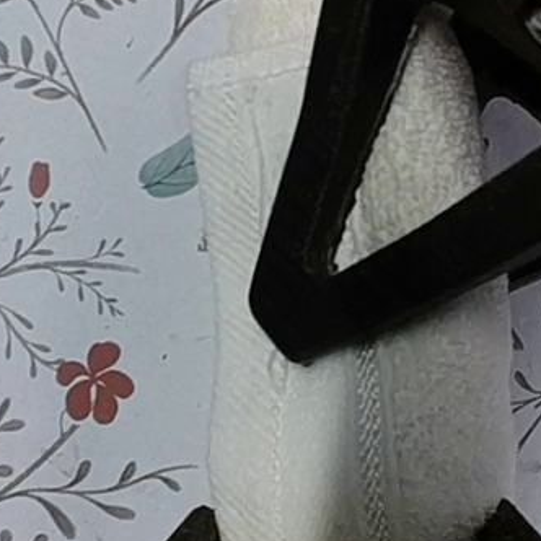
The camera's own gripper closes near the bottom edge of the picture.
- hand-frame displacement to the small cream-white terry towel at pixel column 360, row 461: Right by 0.1 centimeters, up by 2.1 centimeters, back by 0.2 centimeters
